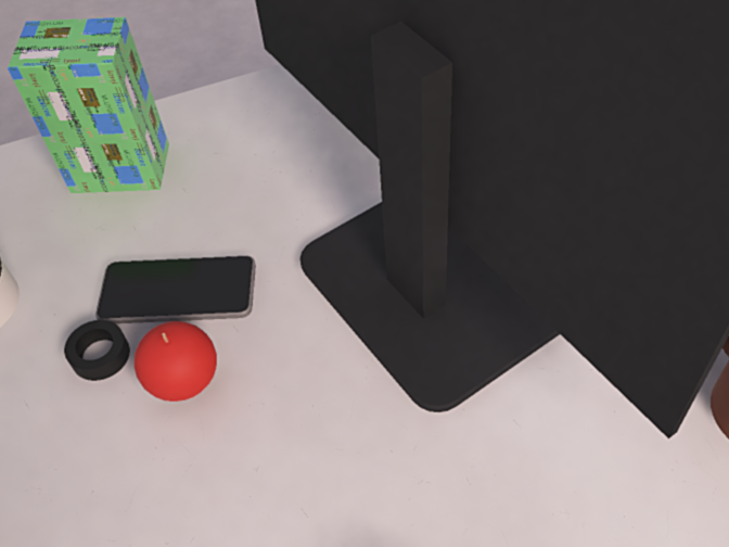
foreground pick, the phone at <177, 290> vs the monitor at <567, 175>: the monitor
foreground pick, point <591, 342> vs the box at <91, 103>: point <591, 342>
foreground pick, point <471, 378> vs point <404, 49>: point <404, 49>
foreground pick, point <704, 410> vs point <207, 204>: point <704, 410>
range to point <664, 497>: 63.1 centimeters
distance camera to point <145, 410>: 70.7 centimeters
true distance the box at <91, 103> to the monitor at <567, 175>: 47.6 centimeters
